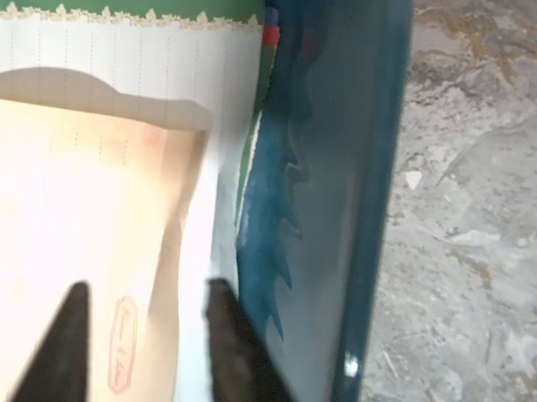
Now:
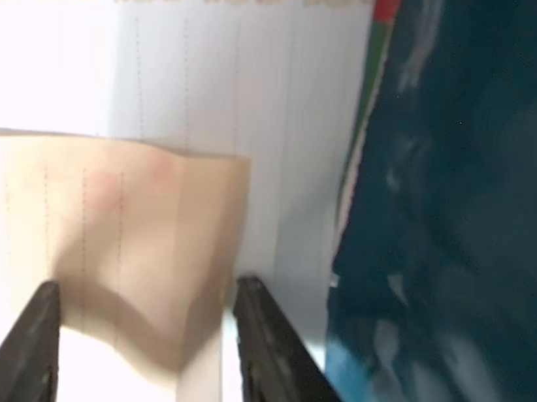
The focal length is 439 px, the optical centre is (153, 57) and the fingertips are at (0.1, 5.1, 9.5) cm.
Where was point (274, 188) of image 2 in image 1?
[216, 141]
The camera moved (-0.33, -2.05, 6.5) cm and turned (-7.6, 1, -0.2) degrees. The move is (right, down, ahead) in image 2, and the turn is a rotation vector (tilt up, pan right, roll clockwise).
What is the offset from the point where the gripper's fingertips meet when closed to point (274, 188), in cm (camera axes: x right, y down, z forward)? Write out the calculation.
Match in image 1: (216, 141)
Lens distortion: small
With the camera's turn undone = (216, 141) rotated by (7.6, -1, 0.2) degrees = (207, 82)
Disparity in y = 82 - 188 = -106 px
Pixels from centre = 82 - 57 = 25 px
Depth = (focal length * move down - pixels from centre * move ahead) / disparity = (439 * (-2.05) - 25 * 6.5) / (-106) = (-899.95 - 162.5) / (-106) = -1062.45 / (-106) = 10.0 cm
Right of the camera: about 2.8 cm
Down from the camera: about 2.8 cm
From the fingertips = (right, down, depth) - fingertips = (2.8, 2.8, 10.0) - (0.1, 5.1, 9.5) = (2.7, -2.3, 0.5) cm
Is that point where the fingertips would close? no
